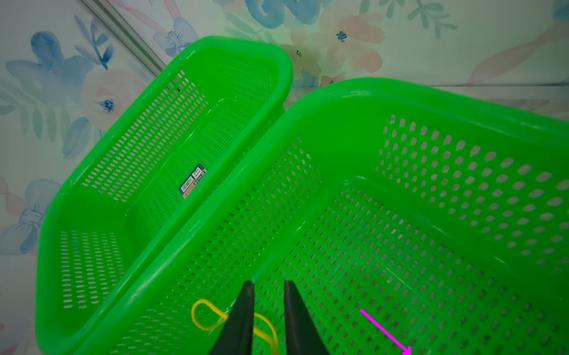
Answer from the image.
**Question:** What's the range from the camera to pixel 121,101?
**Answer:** 469 mm

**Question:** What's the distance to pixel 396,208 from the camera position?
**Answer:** 196 mm

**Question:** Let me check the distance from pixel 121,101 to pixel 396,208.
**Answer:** 583 mm

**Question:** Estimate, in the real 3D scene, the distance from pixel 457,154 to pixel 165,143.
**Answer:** 411 mm

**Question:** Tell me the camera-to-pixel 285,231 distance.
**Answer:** 229 mm

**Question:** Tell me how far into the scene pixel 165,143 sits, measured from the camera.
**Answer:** 379 mm

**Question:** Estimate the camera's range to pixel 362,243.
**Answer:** 197 mm

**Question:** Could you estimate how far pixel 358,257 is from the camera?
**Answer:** 193 mm

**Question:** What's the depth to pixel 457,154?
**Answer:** 135 mm

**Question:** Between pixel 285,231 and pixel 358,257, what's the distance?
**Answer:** 79 mm

